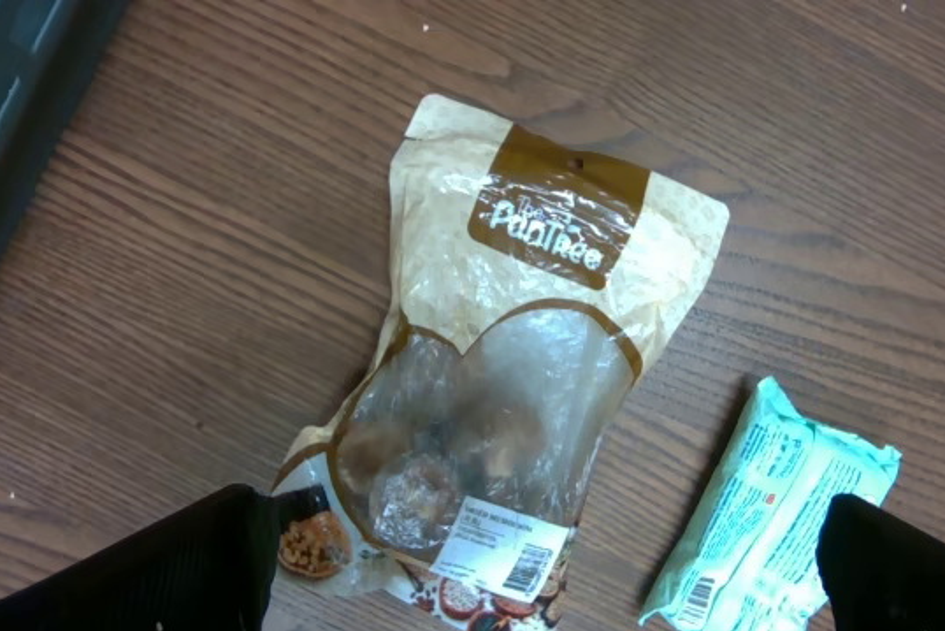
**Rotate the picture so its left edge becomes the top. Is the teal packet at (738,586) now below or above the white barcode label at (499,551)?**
below

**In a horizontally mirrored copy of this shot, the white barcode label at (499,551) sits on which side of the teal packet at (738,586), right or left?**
right

